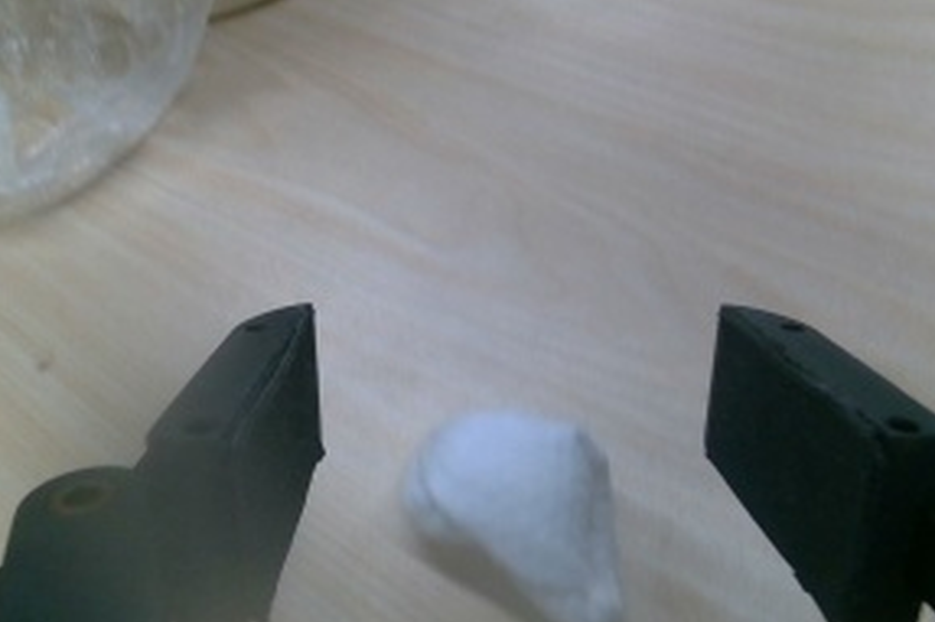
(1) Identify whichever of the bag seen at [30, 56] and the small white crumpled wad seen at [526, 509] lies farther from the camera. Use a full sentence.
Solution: Of the bag seen at [30, 56] and the small white crumpled wad seen at [526, 509], the more distant from the viewpoint is the bag.
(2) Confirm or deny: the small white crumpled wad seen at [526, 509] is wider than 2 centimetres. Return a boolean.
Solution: true
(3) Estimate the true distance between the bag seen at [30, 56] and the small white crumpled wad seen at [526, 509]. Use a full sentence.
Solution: The 3D distance between the bag seen at [30, 56] and the small white crumpled wad seen at [526, 509] comes to 9.0 inches.
